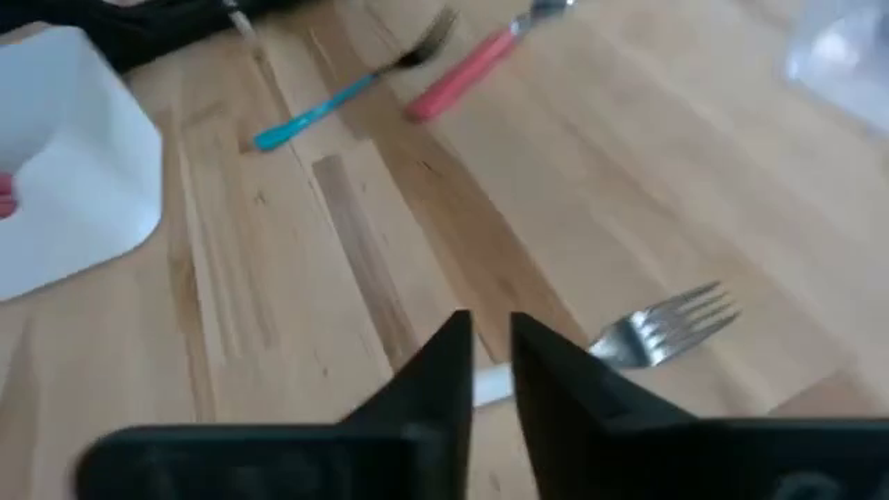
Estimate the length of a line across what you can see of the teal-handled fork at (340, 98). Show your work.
Physical span ≈ 17.8 cm
Edges: (264, 151), (453, 22)
Apparent span = √((453 - 264)² + (151 - 22)²) = 229 px
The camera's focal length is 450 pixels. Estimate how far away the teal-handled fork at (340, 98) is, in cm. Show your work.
Depth = focal length × physical span / apparent span = 450 × 17.8 / 229 = 35.0 cm
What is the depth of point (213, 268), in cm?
26.9
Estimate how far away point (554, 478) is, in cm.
7.2
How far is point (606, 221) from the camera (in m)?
0.238
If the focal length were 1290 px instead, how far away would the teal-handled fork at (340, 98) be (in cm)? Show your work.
Depth = focal length × physical span / apparent span = 1290 × 17.8 / 229 = 100.3 cm
